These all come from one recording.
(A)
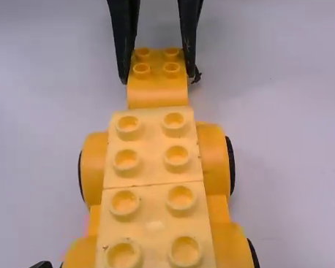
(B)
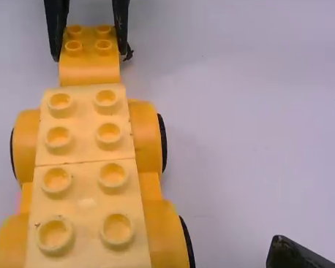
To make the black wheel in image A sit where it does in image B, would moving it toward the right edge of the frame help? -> No.
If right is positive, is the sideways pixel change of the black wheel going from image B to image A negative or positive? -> Positive.
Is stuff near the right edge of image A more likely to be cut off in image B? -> No.
